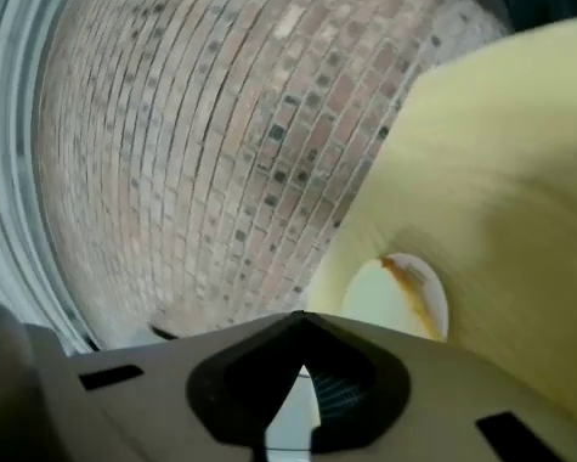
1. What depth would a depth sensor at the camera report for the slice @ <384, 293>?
20.6cm.
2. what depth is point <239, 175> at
59.7cm.
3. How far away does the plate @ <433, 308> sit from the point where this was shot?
13.1cm.
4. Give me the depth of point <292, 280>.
79.7cm.
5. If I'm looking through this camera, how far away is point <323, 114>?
49.1cm.
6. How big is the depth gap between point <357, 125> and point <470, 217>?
37.2cm.
